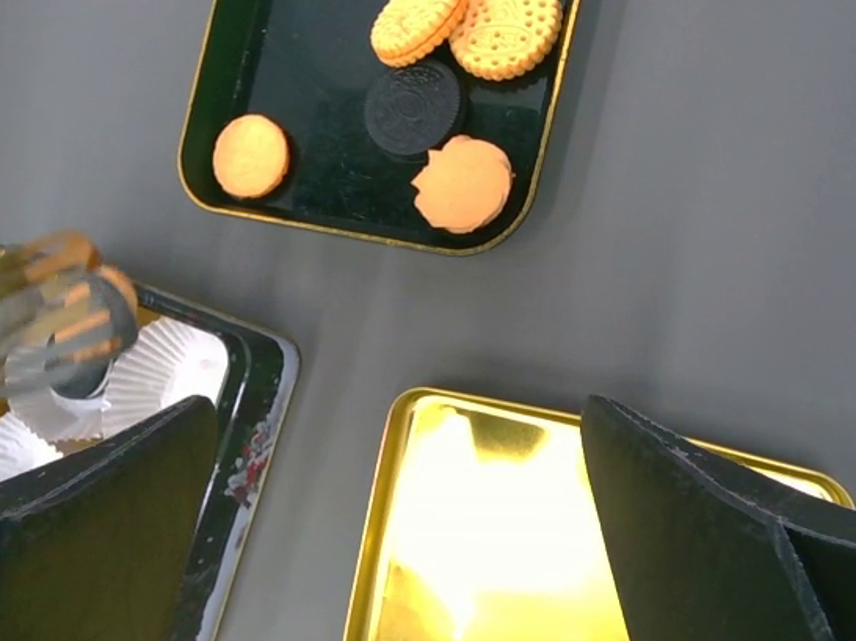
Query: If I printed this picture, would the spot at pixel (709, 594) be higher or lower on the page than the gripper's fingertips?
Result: lower
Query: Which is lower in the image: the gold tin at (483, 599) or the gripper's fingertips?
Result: the gold tin at (483, 599)
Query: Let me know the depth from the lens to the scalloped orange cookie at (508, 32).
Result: 26cm
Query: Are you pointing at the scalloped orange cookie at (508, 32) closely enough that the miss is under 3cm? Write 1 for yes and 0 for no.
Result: 0
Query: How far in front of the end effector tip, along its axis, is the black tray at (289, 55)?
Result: 23cm
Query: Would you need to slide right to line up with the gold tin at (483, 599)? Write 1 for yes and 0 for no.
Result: 1
